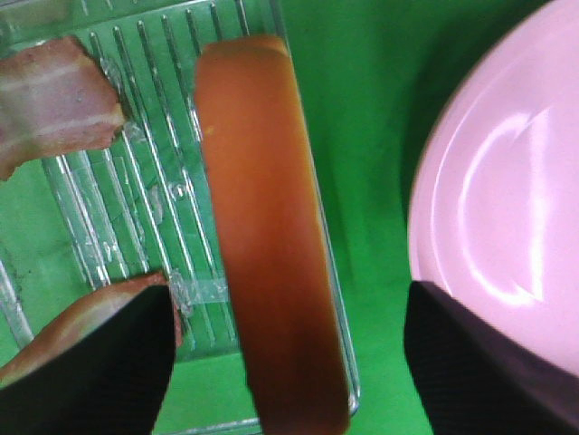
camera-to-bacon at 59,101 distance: 202 mm
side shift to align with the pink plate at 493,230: 99 mm right
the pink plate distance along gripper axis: 90 mm
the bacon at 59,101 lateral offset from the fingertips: 101 mm left
